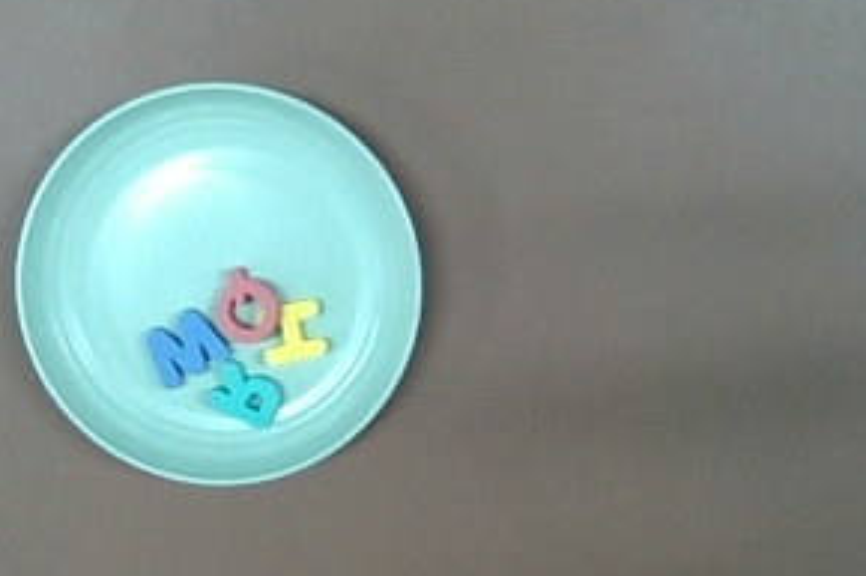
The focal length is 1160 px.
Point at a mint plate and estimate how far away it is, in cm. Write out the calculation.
Position in the image: (219, 189)
Edges: (16, 285), (422, 285)
Span in the image = 422 - 16 = 406 px
Actual span ≈ 19.9 cm
Depth = focal length · actual span / span in the image = 1160 · 19.9 / 406 = 56.9 cm
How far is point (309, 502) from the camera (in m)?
0.61
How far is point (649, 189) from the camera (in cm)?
57.8
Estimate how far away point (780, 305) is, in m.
0.59
